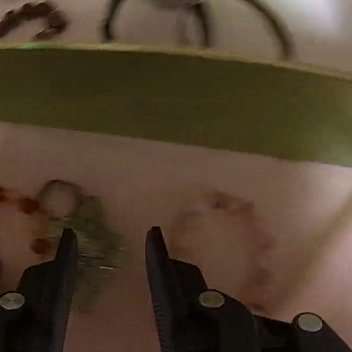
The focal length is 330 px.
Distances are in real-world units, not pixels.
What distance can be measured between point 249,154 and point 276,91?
0.190 feet

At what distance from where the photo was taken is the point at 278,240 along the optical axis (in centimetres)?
14.2

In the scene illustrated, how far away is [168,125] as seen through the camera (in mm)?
135

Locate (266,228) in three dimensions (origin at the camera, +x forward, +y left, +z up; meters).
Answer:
(0.143, -0.041, -0.023)

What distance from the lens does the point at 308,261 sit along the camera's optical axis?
0.455ft

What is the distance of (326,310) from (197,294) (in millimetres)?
84

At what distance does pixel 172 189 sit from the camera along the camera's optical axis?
0.149 metres

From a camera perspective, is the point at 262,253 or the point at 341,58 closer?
the point at 262,253

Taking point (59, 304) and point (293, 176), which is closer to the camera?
point (59, 304)

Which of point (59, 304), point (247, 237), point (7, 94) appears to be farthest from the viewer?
point (247, 237)

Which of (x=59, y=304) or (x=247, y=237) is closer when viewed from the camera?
(x=59, y=304)

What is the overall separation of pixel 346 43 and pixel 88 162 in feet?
0.519

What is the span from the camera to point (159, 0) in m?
0.167

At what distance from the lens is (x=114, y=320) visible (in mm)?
134

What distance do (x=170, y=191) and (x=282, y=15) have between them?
12.2 centimetres

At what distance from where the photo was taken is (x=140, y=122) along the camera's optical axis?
0.444ft

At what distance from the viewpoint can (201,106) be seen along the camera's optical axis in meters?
0.114

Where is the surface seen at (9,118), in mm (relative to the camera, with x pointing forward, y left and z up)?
(153, 85, 29)

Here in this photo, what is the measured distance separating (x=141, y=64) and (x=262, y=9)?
0.119 meters

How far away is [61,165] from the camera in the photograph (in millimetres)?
152

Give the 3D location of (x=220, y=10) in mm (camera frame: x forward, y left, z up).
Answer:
(172, -29, 93)

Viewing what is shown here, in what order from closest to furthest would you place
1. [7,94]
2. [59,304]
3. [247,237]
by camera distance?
1. [59,304]
2. [7,94]
3. [247,237]

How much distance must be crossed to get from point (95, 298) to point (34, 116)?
0.090 metres
